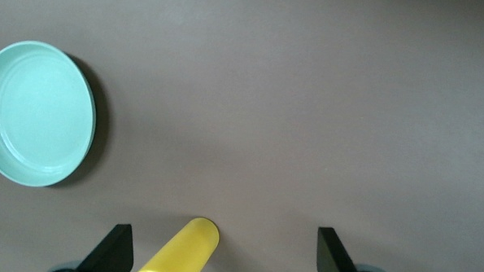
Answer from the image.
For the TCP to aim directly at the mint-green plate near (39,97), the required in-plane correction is 29 cm to the left and 6 cm up.
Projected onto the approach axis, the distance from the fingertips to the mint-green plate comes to 30 cm.
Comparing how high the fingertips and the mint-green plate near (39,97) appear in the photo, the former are lower.
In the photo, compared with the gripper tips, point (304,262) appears lower.
